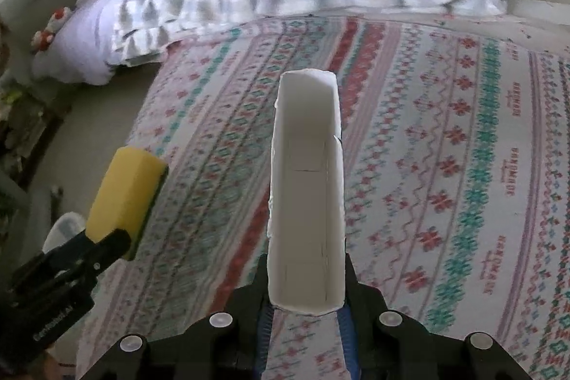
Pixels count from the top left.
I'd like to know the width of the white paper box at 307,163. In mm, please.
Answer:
Approx. 23 millimeters.
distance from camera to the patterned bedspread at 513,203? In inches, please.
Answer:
Approx. 6.8 inches.
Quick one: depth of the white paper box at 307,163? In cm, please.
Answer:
Approx. 9.3 centimeters.
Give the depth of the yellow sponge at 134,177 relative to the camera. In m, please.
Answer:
Approx. 0.204 meters.
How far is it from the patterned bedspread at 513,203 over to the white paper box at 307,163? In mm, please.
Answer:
Approx. 166 millimeters.
